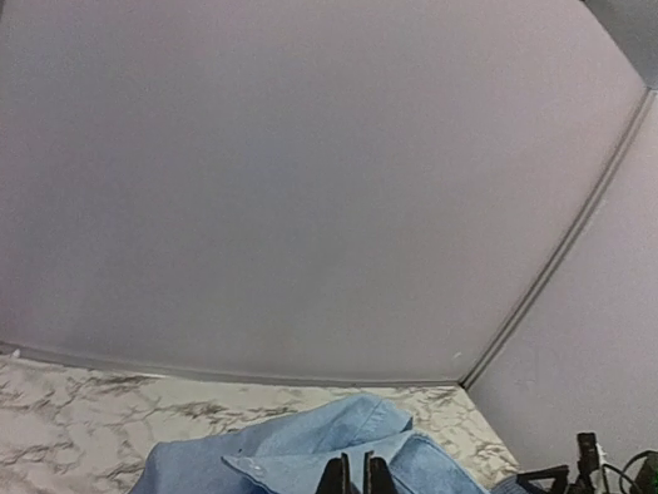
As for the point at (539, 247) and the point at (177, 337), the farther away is the point at (539, 247).
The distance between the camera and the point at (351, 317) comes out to 830 mm.
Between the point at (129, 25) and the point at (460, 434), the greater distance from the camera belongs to the point at (460, 434).
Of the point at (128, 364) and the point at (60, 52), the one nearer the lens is the point at (60, 52).
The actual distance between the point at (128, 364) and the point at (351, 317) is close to 439 mm.
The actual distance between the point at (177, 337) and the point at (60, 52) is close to 500 mm.
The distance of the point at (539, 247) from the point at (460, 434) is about 487 mm.
